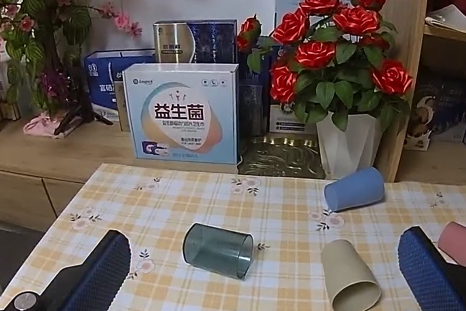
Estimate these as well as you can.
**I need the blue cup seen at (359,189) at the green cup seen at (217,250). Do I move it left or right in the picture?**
Left.

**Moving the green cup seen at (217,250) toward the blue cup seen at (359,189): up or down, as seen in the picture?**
Up.

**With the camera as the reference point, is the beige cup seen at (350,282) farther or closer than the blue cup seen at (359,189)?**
Closer.

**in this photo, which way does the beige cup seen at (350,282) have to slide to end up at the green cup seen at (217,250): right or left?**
Left.

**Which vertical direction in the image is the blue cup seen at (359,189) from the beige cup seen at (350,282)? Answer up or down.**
Up.

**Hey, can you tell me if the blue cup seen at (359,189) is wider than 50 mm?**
Yes.

